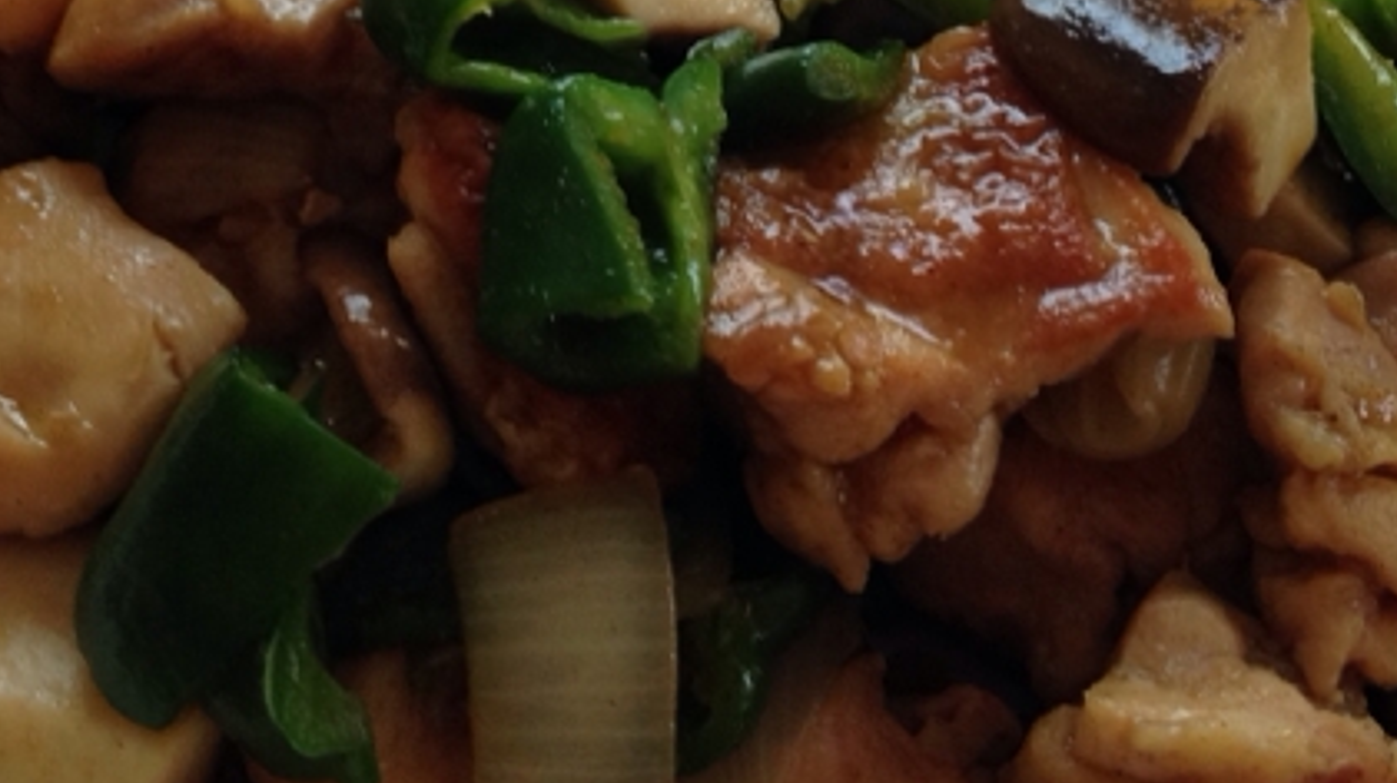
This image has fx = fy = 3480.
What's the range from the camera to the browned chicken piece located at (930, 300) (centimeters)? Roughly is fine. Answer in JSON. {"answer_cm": 35}
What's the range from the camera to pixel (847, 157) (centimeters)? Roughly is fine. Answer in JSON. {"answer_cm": 37}
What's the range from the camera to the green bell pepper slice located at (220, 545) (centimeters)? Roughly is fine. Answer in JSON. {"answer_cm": 34}
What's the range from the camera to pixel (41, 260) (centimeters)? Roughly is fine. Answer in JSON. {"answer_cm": 36}
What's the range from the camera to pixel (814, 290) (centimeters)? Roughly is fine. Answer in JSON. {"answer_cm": 35}
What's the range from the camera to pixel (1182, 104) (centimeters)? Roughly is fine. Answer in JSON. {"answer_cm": 36}
